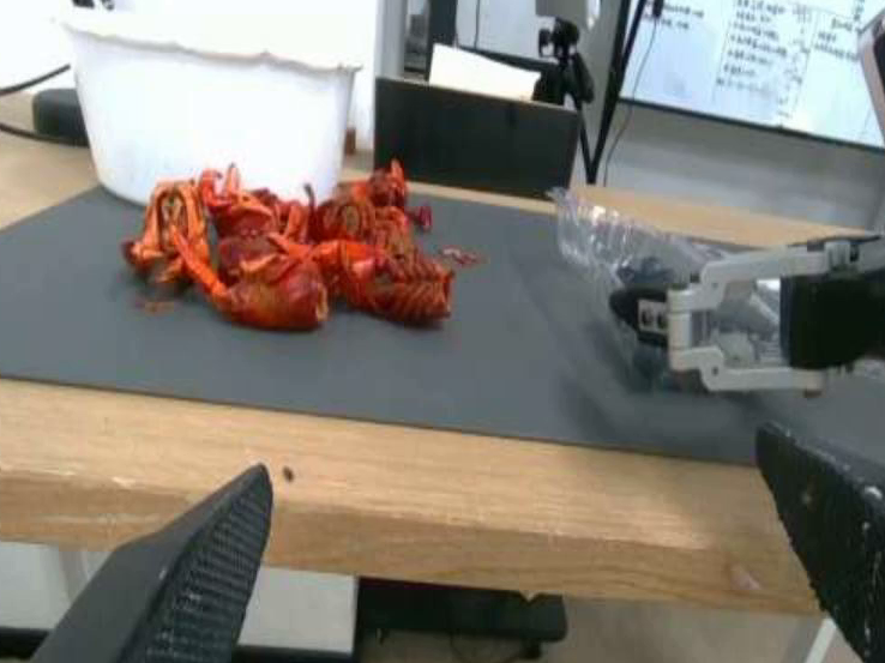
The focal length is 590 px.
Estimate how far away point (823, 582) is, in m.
0.098
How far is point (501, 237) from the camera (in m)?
0.504
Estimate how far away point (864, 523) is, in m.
0.088
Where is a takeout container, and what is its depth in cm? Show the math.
Location: (184, 94)
Endpoints: (81, 104), (346, 116)
Size in the image = sqrt((346 - 81)^2 + (116 - 104)^2) = 265 px
Physical size ≈ 18.6 cm
Depth = focal length * physical size / size in the image = 590 * 18.6 / 265 = 41.4 cm
